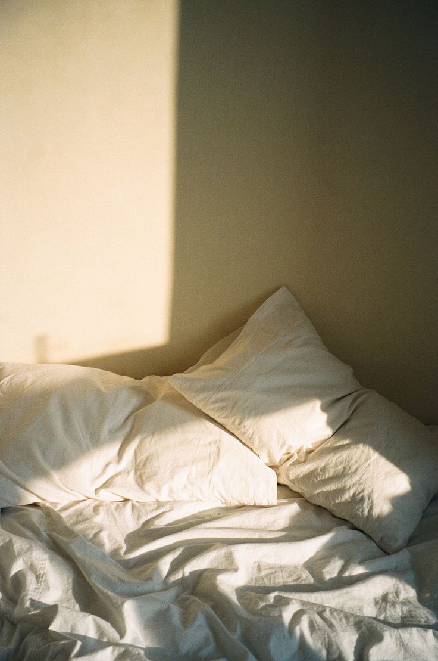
Could you estimate how far the white pillow seen at (274, 384) is from the camera? about 8.4 feet
what depth is the spot at pixel (133, 556) at about 7.4 feet
What's the camera's distance to the spot at pixel (437, 391)? about 9.5 feet
What's the camera's distance to the spot at pixel (391, 212)? about 9.1 feet
